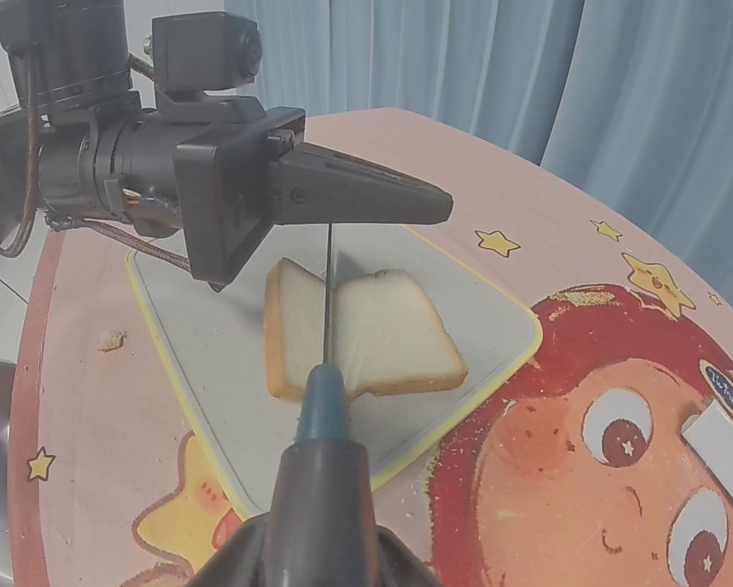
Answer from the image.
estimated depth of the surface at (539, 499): 122 mm
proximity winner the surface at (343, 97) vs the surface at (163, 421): The surface at (163, 421)
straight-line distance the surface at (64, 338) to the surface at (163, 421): 118 mm
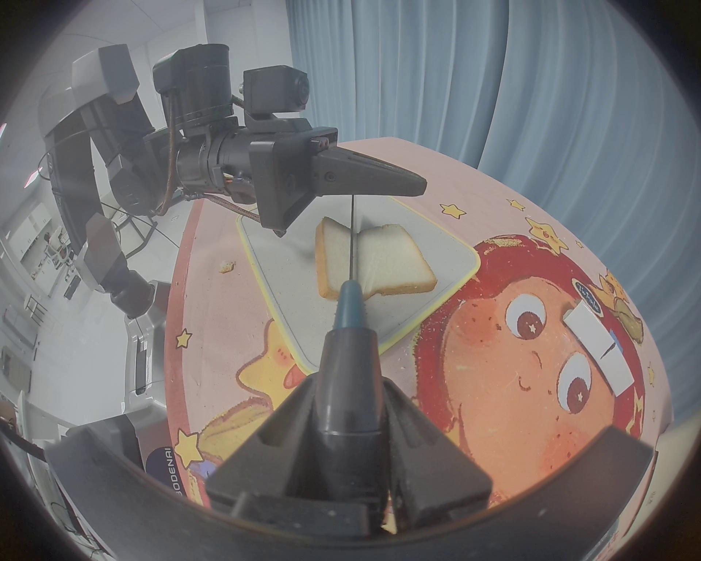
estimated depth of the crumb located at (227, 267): 186 mm
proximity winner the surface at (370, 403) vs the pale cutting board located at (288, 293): The surface at (370, 403)
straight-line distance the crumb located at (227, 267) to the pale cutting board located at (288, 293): 89 mm
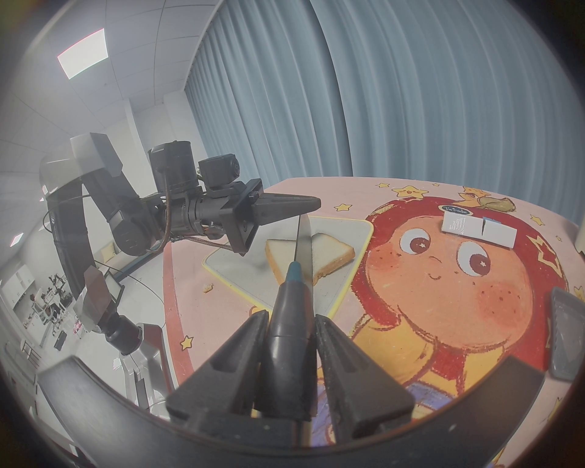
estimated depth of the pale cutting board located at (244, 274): 221 mm
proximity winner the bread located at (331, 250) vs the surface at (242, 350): The surface at (242, 350)
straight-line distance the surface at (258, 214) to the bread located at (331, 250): 98 mm
